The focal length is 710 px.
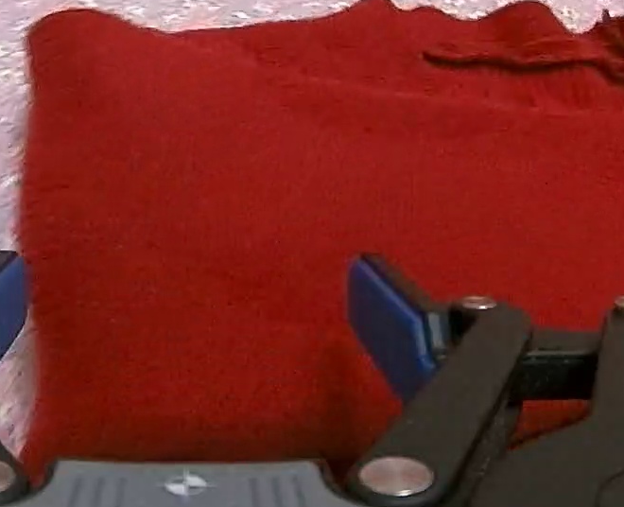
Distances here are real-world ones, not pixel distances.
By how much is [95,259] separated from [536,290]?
12.7cm

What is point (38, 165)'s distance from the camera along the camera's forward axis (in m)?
0.20

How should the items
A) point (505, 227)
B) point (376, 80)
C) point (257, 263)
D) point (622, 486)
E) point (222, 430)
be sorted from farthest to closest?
point (376, 80)
point (505, 227)
point (257, 263)
point (222, 430)
point (622, 486)

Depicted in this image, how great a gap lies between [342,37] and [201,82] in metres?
0.09

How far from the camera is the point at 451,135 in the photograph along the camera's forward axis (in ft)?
0.79

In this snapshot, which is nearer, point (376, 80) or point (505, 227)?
point (505, 227)

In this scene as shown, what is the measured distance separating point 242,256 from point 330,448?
57 mm

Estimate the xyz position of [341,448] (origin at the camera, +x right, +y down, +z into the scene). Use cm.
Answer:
(0.8, 4.5, 16.0)

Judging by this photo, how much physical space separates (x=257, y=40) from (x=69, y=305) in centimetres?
15.3

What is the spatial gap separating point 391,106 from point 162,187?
0.09 m

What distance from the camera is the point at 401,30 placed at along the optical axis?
0.29 meters

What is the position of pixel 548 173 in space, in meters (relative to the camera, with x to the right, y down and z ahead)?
(0.085, -0.025, 0.242)

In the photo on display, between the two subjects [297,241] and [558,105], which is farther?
[558,105]

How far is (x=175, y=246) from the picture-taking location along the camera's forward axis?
0.18 m

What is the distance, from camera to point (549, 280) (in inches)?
8.32

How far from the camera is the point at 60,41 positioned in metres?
0.22

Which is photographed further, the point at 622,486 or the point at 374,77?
the point at 374,77

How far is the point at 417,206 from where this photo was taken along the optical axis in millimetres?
215

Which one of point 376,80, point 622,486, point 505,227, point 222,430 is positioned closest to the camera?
point 622,486

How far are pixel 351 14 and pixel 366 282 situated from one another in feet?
0.63

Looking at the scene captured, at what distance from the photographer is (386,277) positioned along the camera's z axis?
0.13 meters

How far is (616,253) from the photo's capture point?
22.5 cm

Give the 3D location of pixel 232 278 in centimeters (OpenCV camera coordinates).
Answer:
(-2.0, 0.7, 18.3)
